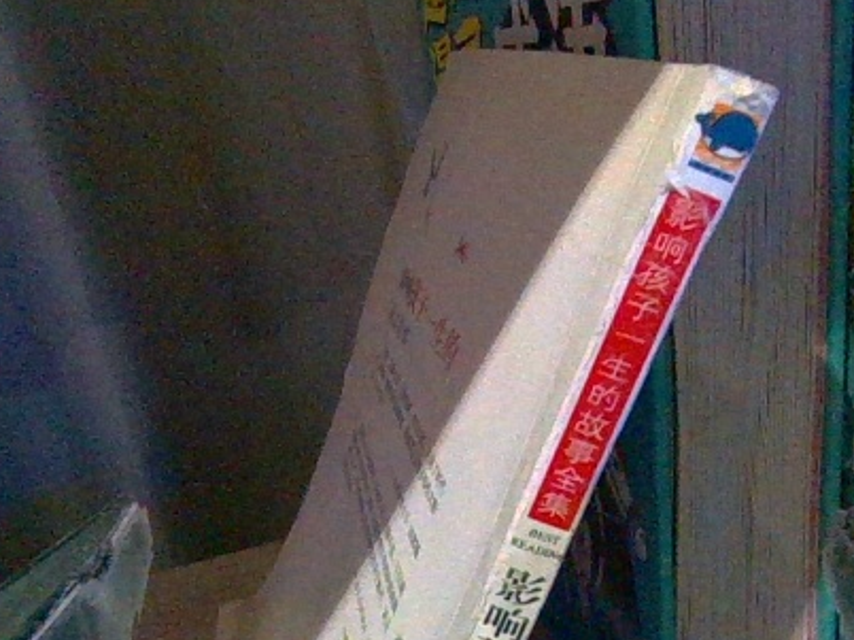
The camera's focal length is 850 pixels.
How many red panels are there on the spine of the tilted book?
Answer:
There is one red panel on the spine.
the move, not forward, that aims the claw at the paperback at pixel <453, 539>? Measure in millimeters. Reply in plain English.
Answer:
2 millimetres to the left and 19 millimetres down to line up with the paperback at pixel <453, 539>.
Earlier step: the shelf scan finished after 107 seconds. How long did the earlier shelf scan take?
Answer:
The shelf scan took 107 seconds.
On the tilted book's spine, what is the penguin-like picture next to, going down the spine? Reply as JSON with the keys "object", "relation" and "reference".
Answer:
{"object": "penguin-like picture", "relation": "above", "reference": "red panel with pale Chinese characters"}
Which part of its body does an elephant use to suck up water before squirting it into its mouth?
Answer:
Its trunk
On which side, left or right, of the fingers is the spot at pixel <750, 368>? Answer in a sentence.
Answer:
It's right for the spot at pixel <750, 368>.
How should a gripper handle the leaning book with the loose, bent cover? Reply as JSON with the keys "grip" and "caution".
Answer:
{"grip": "close gently around the spine and the whole block of pages", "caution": "do not pull on the cover alone, as it could bend further or tear"}
